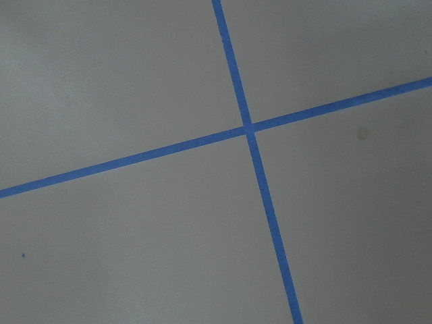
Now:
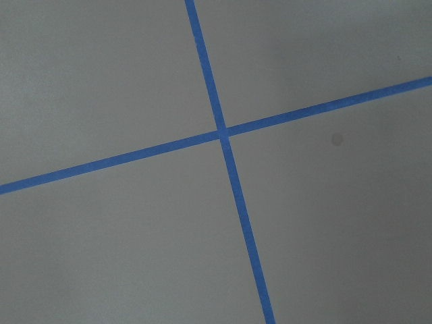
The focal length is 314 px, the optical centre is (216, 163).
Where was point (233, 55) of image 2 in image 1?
[259, 54]
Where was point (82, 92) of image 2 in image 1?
[117, 92]
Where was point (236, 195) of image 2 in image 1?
[262, 188]
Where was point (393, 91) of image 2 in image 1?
[420, 85]
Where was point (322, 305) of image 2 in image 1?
[347, 297]
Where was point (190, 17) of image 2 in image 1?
[217, 18]
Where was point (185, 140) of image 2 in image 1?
[213, 136]
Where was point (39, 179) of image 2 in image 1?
[78, 172]
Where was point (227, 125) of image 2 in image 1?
[253, 121]
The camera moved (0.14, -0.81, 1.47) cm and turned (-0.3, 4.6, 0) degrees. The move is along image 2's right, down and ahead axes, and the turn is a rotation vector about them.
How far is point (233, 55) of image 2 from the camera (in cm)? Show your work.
Match in image 1: (259, 54)
Lens distortion: small
With the camera's turn undone = (259, 54) rotated by (0.3, -4.6, 0) degrees = (234, 53)
Shift in y = 53 − 55 = -2 px, too small to triangulate
Depth by eye ≈ 34.7 cm
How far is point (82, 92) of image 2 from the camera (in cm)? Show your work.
Match in image 1: (117, 92)
Lens distortion: small
With the camera's turn undone = (117, 92) rotated by (0.3, -4.6, 0) degrees = (88, 88)
Shift in x = 88 − 82 = 6 px, too small to triangulate
Depth by eye ≈ 35.2 cm
